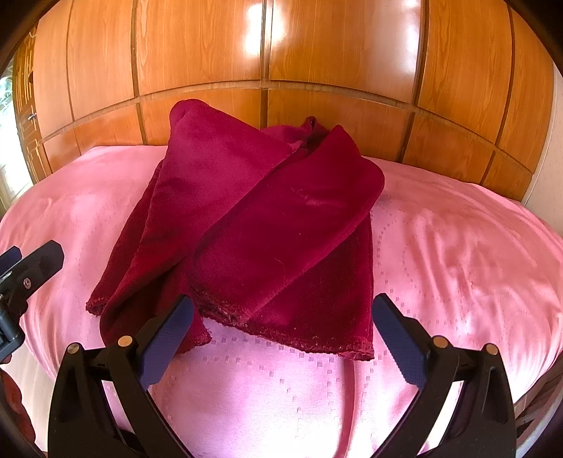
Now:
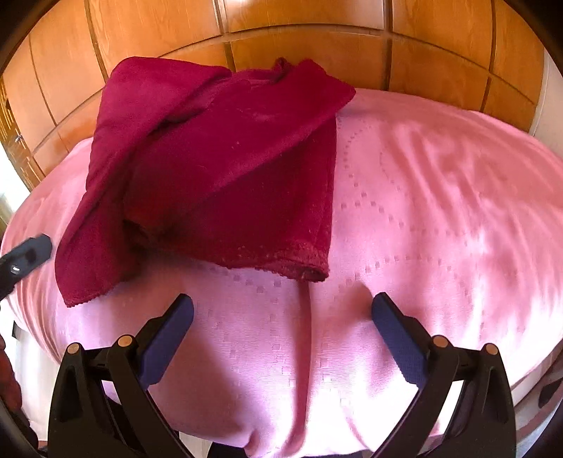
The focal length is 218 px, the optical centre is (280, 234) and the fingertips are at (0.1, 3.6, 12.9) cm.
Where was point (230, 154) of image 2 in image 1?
[296, 247]
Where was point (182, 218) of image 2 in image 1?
[261, 308]
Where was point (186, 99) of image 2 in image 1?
[259, 181]
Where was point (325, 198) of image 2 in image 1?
[371, 299]
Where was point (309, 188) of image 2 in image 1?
[361, 291]
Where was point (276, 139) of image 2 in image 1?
[330, 235]
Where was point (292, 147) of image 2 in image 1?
[341, 243]
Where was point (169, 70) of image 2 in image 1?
[242, 142]
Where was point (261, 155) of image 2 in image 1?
[322, 253]
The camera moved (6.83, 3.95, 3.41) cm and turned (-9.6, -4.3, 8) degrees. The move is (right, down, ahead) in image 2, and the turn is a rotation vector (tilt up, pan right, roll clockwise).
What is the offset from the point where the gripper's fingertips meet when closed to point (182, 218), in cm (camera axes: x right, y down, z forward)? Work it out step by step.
Match in image 1: (261, 308)
Lens distortion: too large to triangulate
Depth by eye ~ 13.7 cm
Right of the camera ~ -6.7 cm
Down from the camera ~ -1.0 cm
Offset = (right, down, depth) - fingertips = (-6.7, -1.0, 13.7) - (0.1, 3.6, 12.9) = (-6.8, -4.6, 0.8) cm
Would the fingertips close on that exact spot? no
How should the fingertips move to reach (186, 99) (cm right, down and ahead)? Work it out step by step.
Match in image 1: (259, 181)
Lens distortion: too large to triangulate
Depth by eye ~ 14.8 cm
Right of the camera ~ -8.1 cm
Down from the camera ~ -11.6 cm
Offset = (right, down, depth) - fingertips = (-8.1, -11.6, 14.8) - (0.1, 3.6, 12.9) = (-8.2, -15.2, 1.9) cm
Would the fingertips close on that exact spot? no
